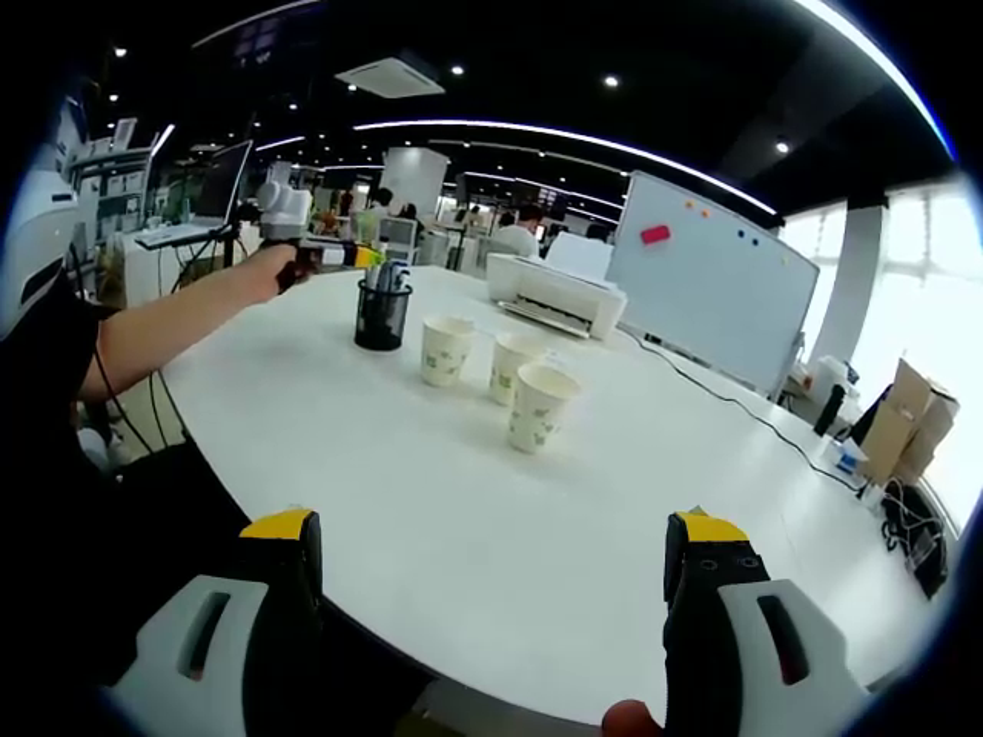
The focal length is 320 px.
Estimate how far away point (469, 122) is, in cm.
351.4
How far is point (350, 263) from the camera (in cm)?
39.0
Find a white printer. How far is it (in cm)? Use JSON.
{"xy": [585, 307], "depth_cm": 90.0}
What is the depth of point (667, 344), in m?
1.135
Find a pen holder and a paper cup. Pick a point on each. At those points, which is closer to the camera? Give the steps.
Pen holder: at (380, 321), depth ≈ 47.7 cm
Paper cup: at (541, 399), depth ≈ 32.4 cm
Depths: 32.4 < 47.7
Closer to the camera: paper cup
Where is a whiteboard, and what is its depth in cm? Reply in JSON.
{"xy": [722, 290], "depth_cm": 98.2}
